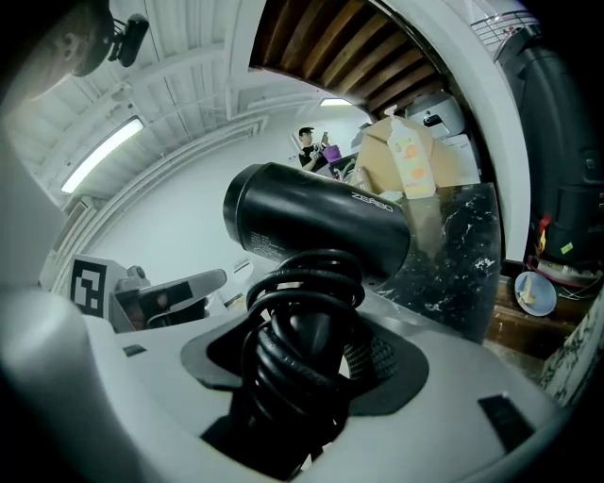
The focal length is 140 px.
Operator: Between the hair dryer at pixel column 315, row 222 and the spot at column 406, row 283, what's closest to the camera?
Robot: the hair dryer at pixel column 315, row 222
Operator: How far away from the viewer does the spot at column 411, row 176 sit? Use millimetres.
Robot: 371 mm
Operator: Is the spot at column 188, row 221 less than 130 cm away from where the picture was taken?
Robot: no
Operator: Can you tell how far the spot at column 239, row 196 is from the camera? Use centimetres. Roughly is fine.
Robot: 9 cm
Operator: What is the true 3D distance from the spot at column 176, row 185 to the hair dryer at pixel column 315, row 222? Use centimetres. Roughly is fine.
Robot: 297 cm
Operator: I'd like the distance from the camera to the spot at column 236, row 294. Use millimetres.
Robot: 2278 mm
